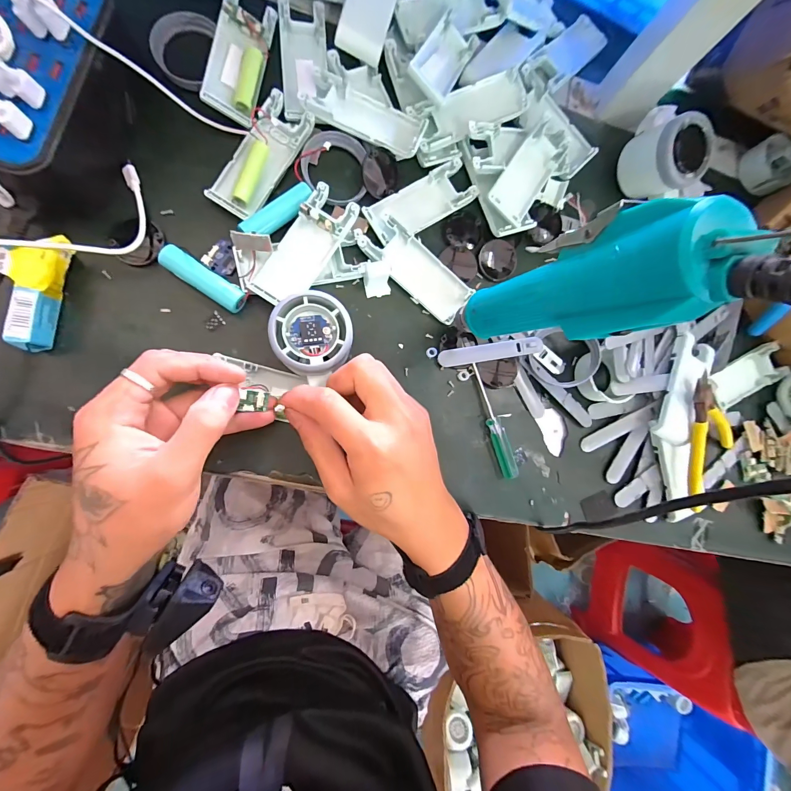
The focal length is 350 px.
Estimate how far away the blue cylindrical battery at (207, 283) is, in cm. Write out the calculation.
Opposite edges: (159, 250), (243, 306)
Real span ≈ 8.0 cm
Span in pixels = √((243 - 159)² + (306 - 250)²) = 101 px
Distance = focal length × real span / span in pixels = 350 × 8.0 / 101 = 27.7 cm
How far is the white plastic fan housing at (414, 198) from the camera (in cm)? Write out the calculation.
Opposite edges: (379, 241), (475, 187)
Real span ≈ 9.8 cm
Span in pixels = √((475 - 379)² + (241 - 187)²) = 110 px
Distance = focal length × real span / span in pixels = 350 × 9.8 / 110 = 31.2 cm
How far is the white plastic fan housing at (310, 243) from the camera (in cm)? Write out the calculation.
Opposite edges: (328, 186), (253, 293)
Real span ≈ 10.6 cm
Span in pixels = √((328 - 253)² + (293 - 186)²) = 131 px
Distance = focal length × real span / span in pixels = 350 × 10.6 / 131 = 28.3 cm
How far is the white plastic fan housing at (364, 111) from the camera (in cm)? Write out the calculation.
Opposite edges: (306, 97), (417, 150)
Real span ≈ 10.5 cm
Span in pixels = √((417 - 306)² + (150 - 97)²) = 123 px
Distance = focal length × real span / span in pixels = 350 × 10.5 / 123 = 29.9 cm
